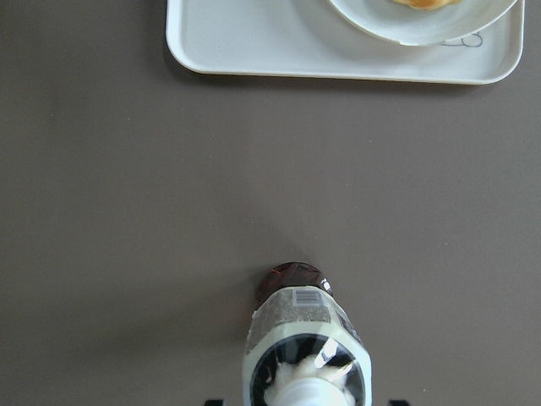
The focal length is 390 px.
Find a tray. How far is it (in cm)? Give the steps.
Location: (228, 37)
Edge pixels: (167, 42), (522, 42)
Apparent span = 522 - 167 = 355 px
Physical span: about 31.0 cm
Distance from the camera = focal length * physical span / apparent span = 390 * 31.0 / 355 = 34.1 cm
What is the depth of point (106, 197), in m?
0.35
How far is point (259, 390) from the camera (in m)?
0.18
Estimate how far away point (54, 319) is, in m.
0.35
